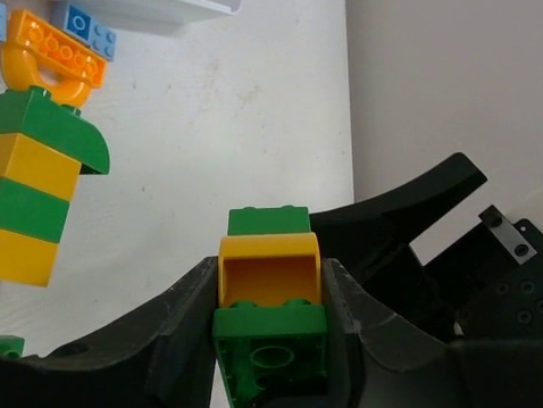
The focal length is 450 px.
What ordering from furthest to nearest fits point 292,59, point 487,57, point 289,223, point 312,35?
1. point 487,57
2. point 312,35
3. point 292,59
4. point 289,223

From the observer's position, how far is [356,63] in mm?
679

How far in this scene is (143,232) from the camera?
28.6 centimetres

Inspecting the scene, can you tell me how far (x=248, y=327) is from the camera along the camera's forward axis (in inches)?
4.84

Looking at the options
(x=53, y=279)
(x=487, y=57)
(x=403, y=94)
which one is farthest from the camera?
(x=403, y=94)

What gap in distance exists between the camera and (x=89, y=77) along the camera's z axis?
0.783 ft

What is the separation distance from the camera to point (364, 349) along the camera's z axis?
0.072 meters

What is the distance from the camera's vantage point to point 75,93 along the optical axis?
233 millimetres

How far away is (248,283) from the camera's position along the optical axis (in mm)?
141

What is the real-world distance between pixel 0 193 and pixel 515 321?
20.5 centimetres

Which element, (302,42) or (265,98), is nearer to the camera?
(265,98)

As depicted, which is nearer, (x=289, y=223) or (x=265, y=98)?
(x=289, y=223)

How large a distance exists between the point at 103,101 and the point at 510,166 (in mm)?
566

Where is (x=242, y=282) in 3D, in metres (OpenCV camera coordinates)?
(-0.009, 0.025, 0.141)

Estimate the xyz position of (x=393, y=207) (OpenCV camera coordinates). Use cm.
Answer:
(5.8, 0.2, 20.7)

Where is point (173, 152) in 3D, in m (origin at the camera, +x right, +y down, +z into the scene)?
(-0.067, -0.035, 0.310)

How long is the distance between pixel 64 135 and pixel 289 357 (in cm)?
14.0

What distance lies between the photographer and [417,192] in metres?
0.211

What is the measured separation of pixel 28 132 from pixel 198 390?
0.134 m

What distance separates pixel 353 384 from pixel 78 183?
209 mm

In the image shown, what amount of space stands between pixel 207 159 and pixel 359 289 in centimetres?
25.2

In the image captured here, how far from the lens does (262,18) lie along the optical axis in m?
0.420

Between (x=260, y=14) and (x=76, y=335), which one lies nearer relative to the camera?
(x=76, y=335)
